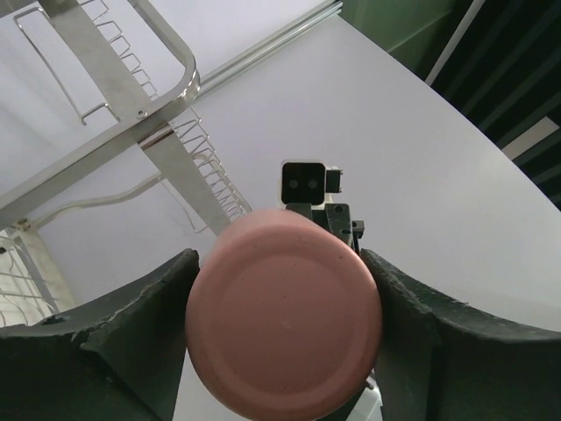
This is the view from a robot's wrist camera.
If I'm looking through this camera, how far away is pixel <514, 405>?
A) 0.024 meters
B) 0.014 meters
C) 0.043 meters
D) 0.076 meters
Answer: C) 0.043 meters
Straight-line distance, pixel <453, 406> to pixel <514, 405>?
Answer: 0.017 meters.
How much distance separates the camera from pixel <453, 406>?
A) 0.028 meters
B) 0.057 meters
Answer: B) 0.057 meters
